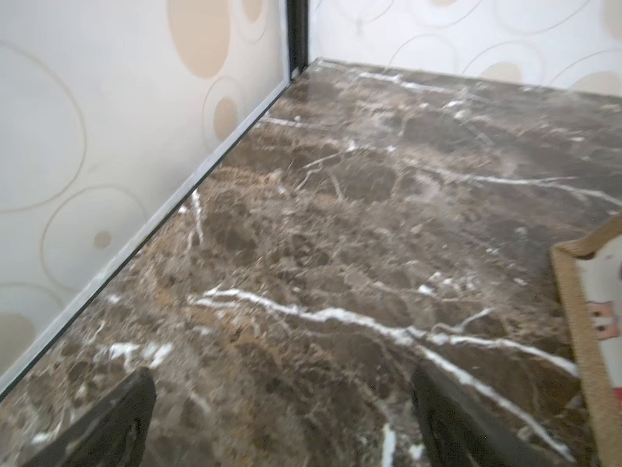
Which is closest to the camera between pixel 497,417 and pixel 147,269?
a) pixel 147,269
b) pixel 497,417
b

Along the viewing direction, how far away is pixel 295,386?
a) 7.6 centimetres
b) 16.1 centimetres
b

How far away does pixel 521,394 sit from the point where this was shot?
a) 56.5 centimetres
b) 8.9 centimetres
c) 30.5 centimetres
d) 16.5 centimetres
d

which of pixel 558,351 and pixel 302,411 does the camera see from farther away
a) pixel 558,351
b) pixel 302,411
a

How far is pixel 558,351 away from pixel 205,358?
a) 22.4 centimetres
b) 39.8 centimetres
a

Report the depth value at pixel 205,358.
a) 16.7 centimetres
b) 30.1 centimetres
a

